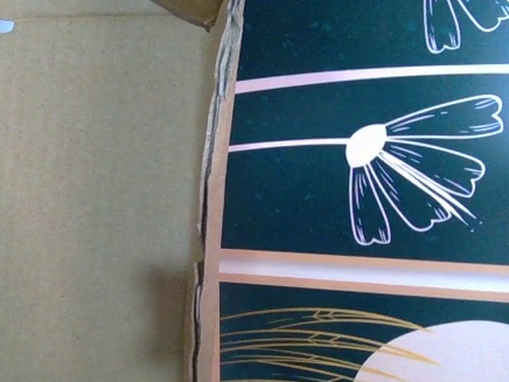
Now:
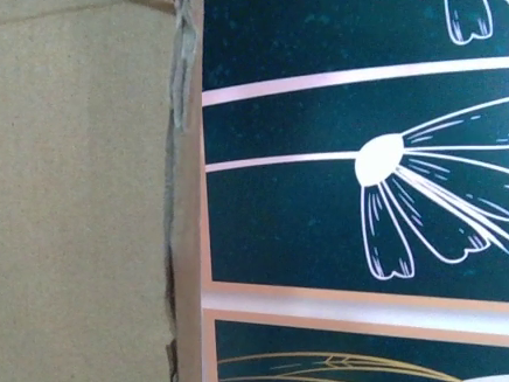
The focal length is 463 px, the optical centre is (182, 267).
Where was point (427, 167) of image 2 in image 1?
[404, 152]
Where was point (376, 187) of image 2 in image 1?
[362, 168]
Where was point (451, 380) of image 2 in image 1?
[415, 327]
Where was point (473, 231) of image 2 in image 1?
[438, 205]
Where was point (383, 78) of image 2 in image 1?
[372, 78]
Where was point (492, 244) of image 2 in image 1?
[452, 216]
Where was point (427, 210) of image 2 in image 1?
[403, 188]
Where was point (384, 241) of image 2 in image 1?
[367, 213]
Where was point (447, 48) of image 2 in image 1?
[425, 55]
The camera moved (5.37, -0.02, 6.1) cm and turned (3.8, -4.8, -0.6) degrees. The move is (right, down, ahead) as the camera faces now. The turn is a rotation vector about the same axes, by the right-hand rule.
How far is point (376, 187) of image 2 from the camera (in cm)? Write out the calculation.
Match in image 1: (362, 168)
Lens distortion: small
Without the rotation = (362, 168) rotated by (-3.8, 4.8, 0.6) degrees = (407, 199)
Disparity in x = 407 − 376 = 31 px
Pixels from centre = 407 − 182 = 225 px
Depth = (focal length × move right − pixels from centre × move ahead) ÷ disparity = (463 × 5.37 − 225 × 6.1) ÷ 31 = (2486.31 − 1372.5) ÷ 31 = 1113.81 ÷ 31 = 35.9 cm
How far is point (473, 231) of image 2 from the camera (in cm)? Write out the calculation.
Match in image 1: (438, 205)
Lens distortion: small
Without the rotation = (438, 205) rotated by (-3.8, 4.8, 0.6) degrees = (490, 237)
Disparity in x = 490 − 473 = 17 px
Pixels from centre = 490 − 182 = 308 px
Depth = (focal length × move right − pixels from centre × move ahead) ÷ disparity = (463 × 5.37 − 308 × 6.1) ÷ 17 = (2486.31 − 1878.8) ÷ 17 = 607.51 ÷ 17 = 35.7 cm
